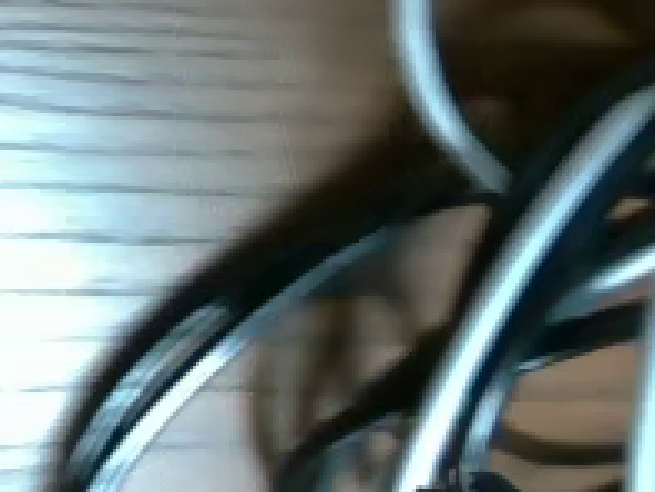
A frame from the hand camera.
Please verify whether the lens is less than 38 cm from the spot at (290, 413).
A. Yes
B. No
A
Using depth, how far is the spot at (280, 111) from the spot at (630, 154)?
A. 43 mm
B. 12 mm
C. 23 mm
A
